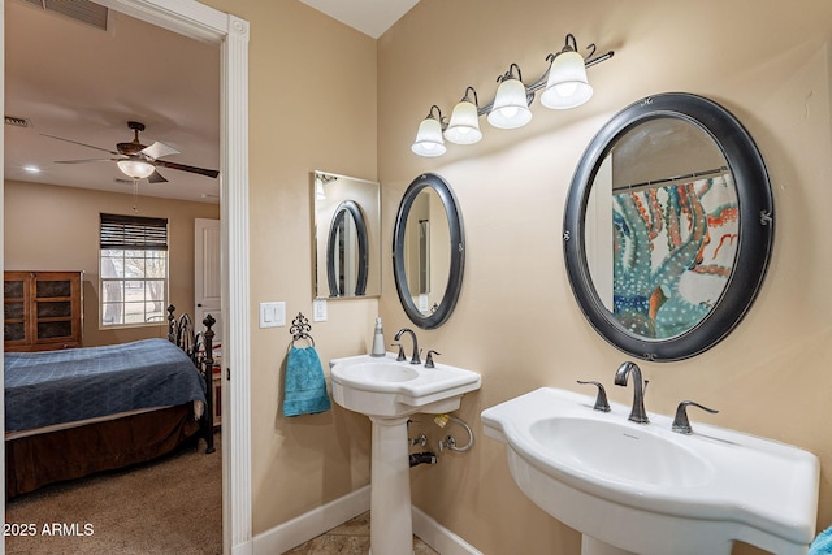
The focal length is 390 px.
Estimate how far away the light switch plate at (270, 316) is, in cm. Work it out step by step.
Edge pixels: (272, 301), (272, 327)
Actual size ≈ 12.4 cm
Size in the image = 327 − 301 = 26 px
Depth = focal length × actual size / size in the image = 390 × 12.4 / 26 = 186.0 cm
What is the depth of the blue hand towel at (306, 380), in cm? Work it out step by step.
Edge pixels: (307, 345), (307, 414)
Actual size ≈ 33.1 cm
Size in the image = 414 − 345 = 69 px
Depth = focal length × actual size / size in the image = 390 × 33.1 / 69 = 187.1 cm
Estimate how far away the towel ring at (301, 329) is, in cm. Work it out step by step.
Edge pixels: (300, 311), (313, 346)
Actual size ≈ 18.6 cm
Size in the image = √((313 − 300)² + (346 − 311)²) = 37 px
Depth = focal length × actual size / size in the image = 390 × 18.6 / 37 = 196.1 cm
